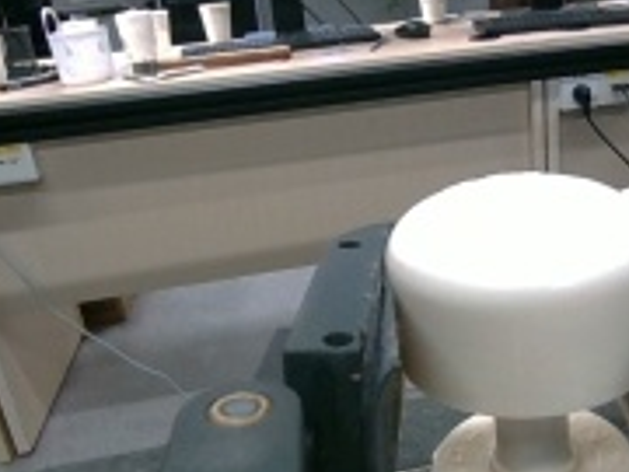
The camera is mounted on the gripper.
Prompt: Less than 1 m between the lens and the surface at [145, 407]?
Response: nope

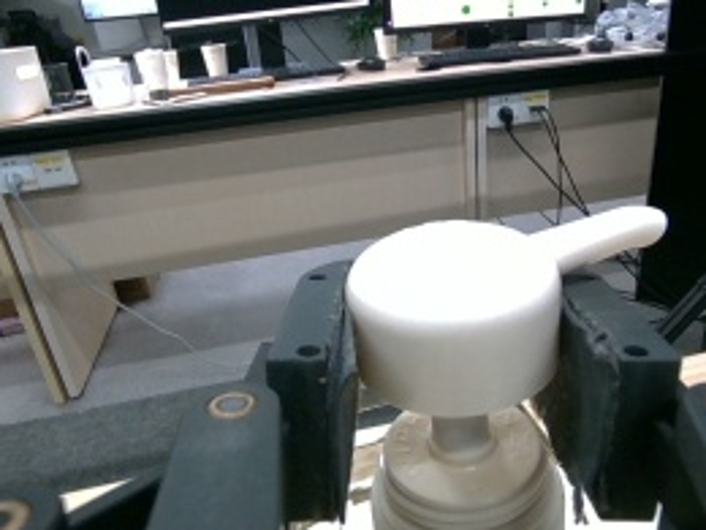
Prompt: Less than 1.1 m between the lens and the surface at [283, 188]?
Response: nope

